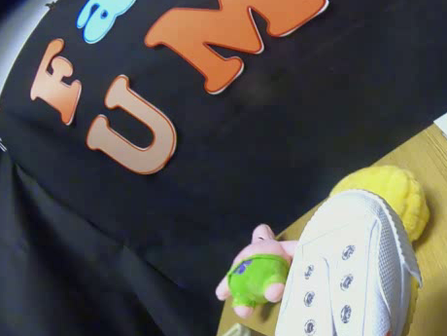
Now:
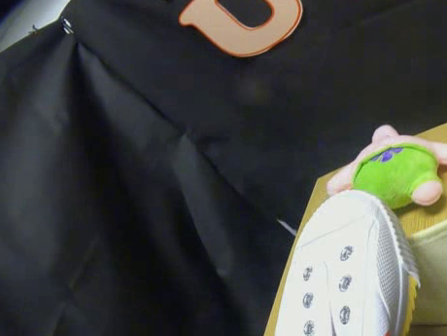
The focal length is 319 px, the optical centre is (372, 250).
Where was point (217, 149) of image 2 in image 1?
[153, 254]
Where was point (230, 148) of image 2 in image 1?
[164, 249]
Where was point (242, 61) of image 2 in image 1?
[148, 177]
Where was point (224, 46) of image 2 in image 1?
[130, 166]
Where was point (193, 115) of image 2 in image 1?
[127, 225]
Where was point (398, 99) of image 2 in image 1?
[274, 191]
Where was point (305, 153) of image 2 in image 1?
[226, 245]
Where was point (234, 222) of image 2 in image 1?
[183, 310]
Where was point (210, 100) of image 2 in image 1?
[135, 213]
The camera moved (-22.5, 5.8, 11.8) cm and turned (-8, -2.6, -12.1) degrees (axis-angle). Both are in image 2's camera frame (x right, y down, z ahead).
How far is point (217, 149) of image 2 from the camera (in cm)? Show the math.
In image 1: (153, 254)
Lens distortion: too large to triangulate
Estimated depth ≈ 80.9 cm
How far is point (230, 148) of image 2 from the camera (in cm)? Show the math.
In image 1: (164, 249)
Lens distortion: too large to triangulate
Estimated depth ≈ 80.4 cm
